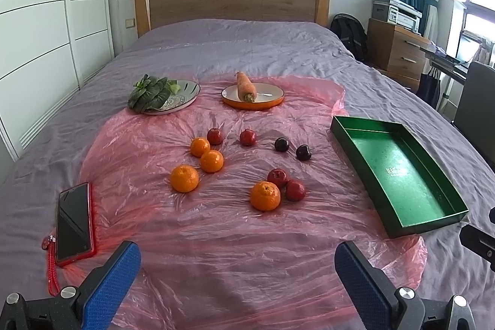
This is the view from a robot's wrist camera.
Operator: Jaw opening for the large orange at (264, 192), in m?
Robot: 0.044 m
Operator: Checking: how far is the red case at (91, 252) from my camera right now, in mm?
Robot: 270 mm
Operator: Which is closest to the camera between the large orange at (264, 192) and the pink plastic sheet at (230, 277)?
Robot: the pink plastic sheet
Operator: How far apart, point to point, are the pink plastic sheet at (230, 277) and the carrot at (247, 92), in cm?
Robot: 45.0 cm
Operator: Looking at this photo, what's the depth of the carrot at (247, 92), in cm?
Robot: 55.6 cm
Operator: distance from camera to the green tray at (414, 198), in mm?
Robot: 334 mm
